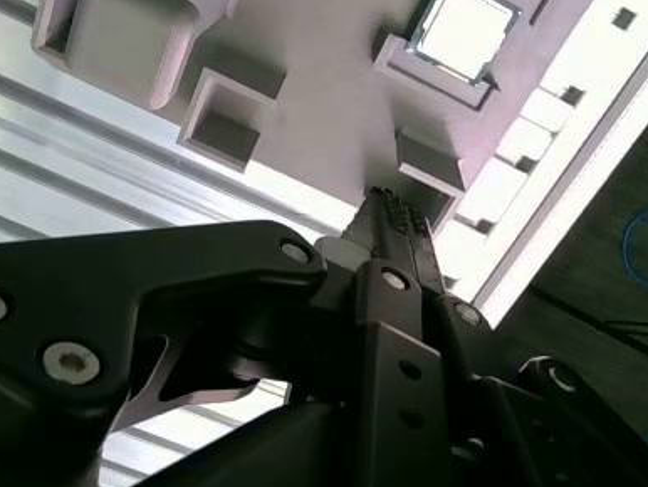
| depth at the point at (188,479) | 6.9 centimetres |
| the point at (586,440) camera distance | 10.2 centimetres |
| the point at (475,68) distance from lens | 29.9 centimetres |
